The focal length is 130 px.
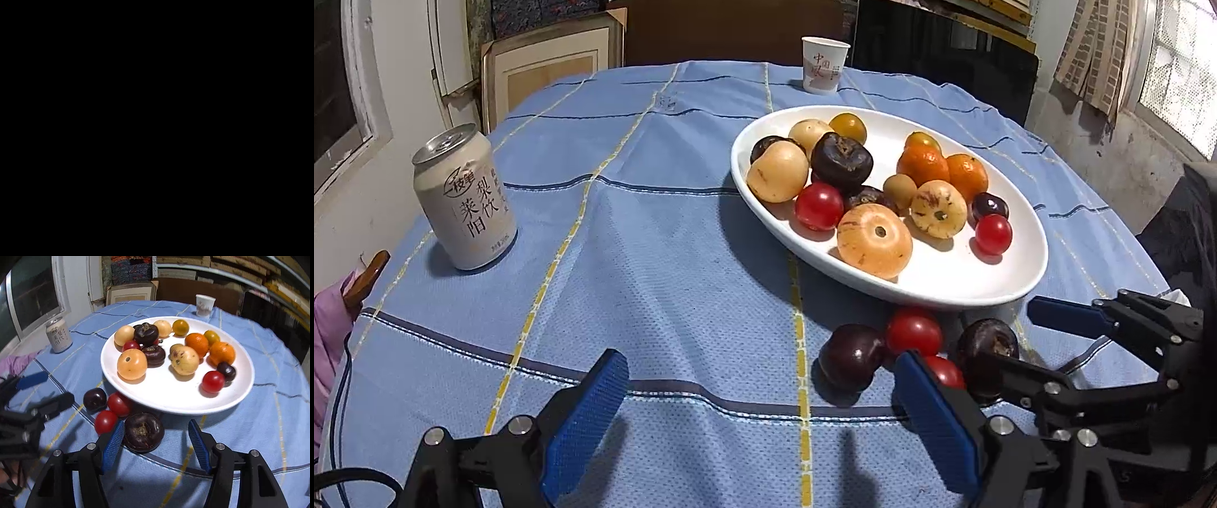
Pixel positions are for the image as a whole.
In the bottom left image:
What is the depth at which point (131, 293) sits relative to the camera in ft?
3.710

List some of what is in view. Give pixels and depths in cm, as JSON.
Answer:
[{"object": "paper cup", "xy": [204, 305], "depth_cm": 35.9}, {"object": "drink can", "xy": [58, 336], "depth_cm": 23.8}, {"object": "dark plum", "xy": [95, 399], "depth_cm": 14.4}, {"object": "white plate", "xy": [177, 409], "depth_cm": 11.3}, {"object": "dark ribbed fruit", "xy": [143, 432], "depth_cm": 11.6}]

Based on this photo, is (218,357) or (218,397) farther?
(218,357)

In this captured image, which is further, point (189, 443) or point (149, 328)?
point (149, 328)

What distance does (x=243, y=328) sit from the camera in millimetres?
368

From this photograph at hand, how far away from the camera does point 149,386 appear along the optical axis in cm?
17.2

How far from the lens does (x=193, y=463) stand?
0.355 feet

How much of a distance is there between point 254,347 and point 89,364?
0.431 meters

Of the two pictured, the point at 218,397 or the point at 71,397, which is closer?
the point at 71,397

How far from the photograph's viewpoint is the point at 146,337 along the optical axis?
18.8 cm

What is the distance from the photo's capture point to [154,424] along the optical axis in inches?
4.78

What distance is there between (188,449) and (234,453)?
6.7 cm

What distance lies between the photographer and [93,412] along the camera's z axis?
0.502ft

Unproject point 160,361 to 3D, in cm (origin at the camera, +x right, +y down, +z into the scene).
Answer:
(0.8, -3.1, 19.0)

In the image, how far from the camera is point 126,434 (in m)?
0.116

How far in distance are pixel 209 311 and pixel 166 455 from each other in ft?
1.511

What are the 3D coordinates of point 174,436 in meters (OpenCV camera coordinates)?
(0.022, 0.061, 0.131)

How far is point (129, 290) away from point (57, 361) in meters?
1.309
